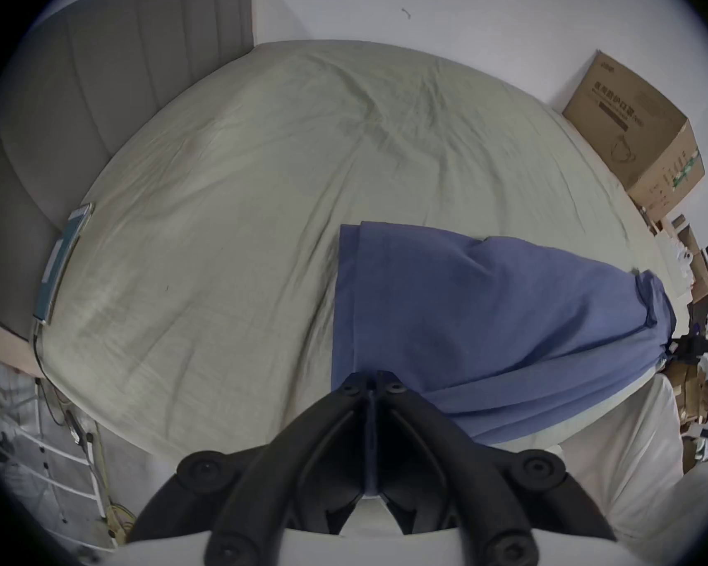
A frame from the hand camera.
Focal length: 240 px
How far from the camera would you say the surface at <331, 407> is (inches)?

The depth of the surface at <331, 407> is 3.1 inches.

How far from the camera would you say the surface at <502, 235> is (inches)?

The depth of the surface at <502, 235> is 7.9 inches.

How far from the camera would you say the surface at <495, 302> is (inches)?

The depth of the surface at <495, 302> is 6.3 inches.

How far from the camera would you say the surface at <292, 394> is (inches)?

The depth of the surface at <292, 394> is 5.0 inches.

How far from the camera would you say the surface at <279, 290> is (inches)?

The depth of the surface at <279, 290> is 6.1 inches.

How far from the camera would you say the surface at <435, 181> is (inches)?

The depth of the surface at <435, 181> is 8.7 inches.

